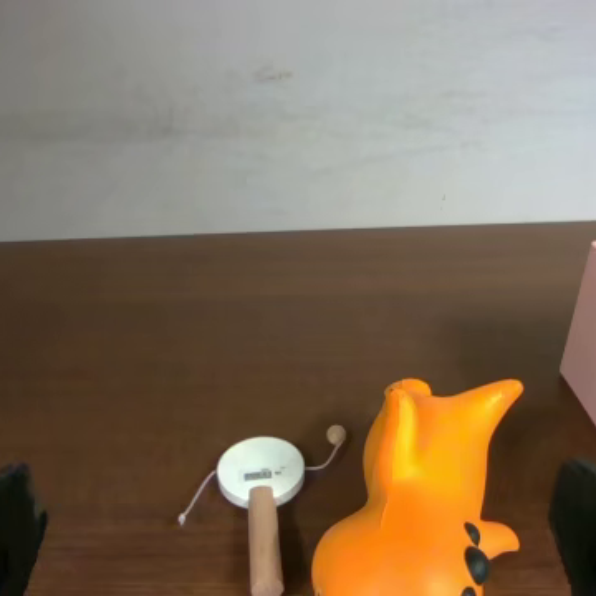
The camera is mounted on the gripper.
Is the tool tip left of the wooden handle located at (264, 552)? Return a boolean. false
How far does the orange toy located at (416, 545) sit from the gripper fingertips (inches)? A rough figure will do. 5 in
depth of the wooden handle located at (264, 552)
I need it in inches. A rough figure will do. 10 in
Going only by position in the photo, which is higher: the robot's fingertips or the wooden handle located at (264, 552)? the robot's fingertips
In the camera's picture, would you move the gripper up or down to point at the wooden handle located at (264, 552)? down
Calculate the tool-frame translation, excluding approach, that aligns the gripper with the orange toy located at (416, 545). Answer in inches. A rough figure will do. right by 2 in and down by 4 in
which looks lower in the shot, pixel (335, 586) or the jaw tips pixel (335, 586)
